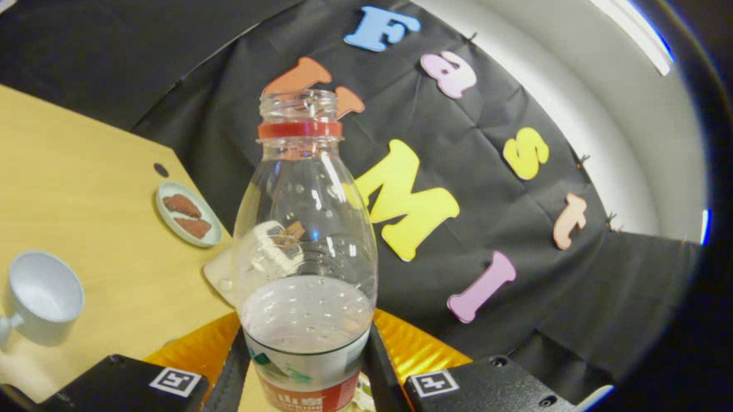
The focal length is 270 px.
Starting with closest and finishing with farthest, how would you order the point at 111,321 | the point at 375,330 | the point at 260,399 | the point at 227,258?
the point at 375,330 → the point at 111,321 → the point at 260,399 → the point at 227,258

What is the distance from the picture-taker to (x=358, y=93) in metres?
0.916

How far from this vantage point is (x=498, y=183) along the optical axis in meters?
0.973

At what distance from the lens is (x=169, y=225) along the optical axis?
466 millimetres

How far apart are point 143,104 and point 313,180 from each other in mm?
1121

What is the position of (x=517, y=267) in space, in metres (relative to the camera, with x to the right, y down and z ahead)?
(0.600, 0.265, 0.926)

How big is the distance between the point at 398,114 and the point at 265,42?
0.641 m

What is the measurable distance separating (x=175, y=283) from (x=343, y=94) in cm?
85.4

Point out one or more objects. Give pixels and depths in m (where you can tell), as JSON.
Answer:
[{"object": "clear plastic bottle", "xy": [304, 243]}, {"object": "pale cup", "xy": [45, 298]}, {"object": "wooden table", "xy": [41, 176]}, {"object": "small round plate", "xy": [189, 214], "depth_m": 0.554}, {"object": "shiny golden coaster", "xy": [195, 349], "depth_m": 0.081}]

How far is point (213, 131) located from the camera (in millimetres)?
802

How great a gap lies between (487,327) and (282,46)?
1.488 metres

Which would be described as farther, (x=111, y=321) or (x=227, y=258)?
(x=227, y=258)

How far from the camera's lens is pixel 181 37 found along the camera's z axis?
24.98 inches

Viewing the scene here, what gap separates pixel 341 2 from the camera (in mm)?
973

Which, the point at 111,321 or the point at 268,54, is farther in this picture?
the point at 268,54

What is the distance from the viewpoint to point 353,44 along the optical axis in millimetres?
960

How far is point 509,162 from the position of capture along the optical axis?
3.284ft

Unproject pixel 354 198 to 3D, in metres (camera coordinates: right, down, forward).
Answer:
(-0.004, -0.003, 0.101)
